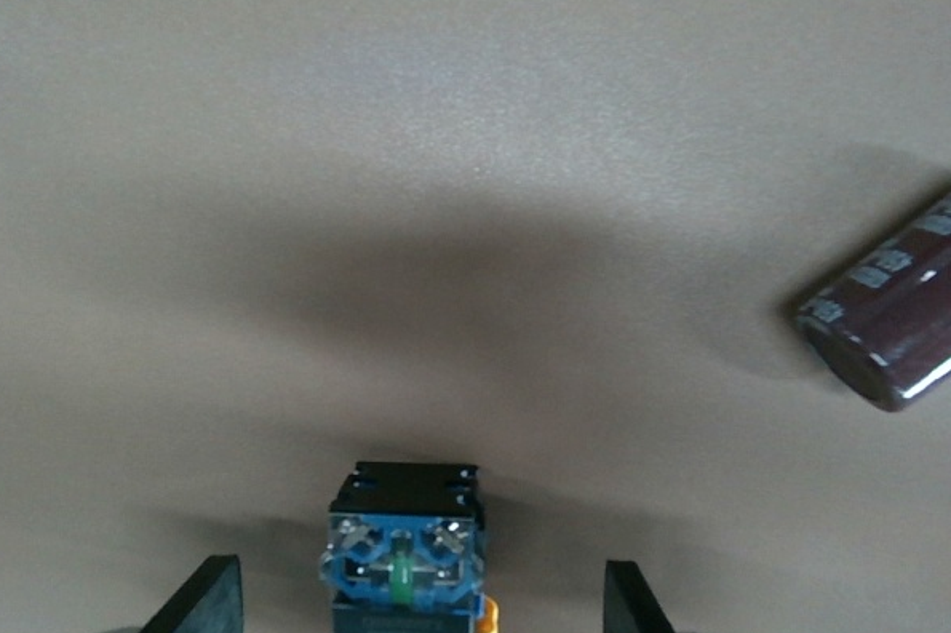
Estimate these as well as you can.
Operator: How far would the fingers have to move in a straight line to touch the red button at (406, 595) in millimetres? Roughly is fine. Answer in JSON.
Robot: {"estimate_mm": 26}
